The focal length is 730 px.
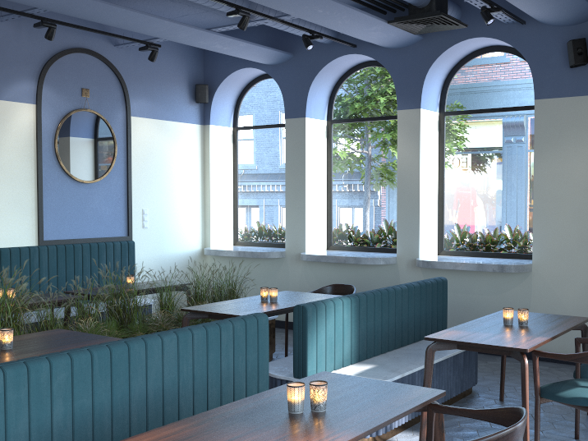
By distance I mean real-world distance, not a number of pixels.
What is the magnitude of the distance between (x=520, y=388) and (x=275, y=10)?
456 centimetres

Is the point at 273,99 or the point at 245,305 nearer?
the point at 245,305

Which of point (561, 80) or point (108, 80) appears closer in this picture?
point (561, 80)

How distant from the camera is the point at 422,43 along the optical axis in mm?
8109

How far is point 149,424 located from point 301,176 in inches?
225

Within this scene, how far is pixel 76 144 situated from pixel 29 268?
1.53 metres

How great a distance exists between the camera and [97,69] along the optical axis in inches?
342

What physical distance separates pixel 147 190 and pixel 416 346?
4.67 meters

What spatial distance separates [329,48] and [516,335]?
5.10 metres

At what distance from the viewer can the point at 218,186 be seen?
10.2 meters

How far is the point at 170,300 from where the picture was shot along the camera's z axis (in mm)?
6810

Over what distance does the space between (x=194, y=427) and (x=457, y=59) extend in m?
6.44

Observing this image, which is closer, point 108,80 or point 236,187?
point 108,80

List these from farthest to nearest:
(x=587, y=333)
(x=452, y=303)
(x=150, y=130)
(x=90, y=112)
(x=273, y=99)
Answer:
(x=273, y=99), (x=150, y=130), (x=90, y=112), (x=452, y=303), (x=587, y=333)

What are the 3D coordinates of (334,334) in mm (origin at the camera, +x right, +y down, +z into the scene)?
(286, 801, 5085)

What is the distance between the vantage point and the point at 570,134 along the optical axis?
7152mm

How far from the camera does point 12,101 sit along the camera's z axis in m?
7.82

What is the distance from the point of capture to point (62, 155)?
8.30 m

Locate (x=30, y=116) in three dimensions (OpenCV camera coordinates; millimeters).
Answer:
(-2823, -1118, 7989)

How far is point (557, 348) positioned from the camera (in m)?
7.27

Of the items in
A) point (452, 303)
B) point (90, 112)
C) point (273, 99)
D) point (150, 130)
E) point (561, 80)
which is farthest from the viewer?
point (273, 99)

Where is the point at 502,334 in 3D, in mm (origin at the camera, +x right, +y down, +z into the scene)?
(1388, 761, 4784)

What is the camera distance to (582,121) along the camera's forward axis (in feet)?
23.2
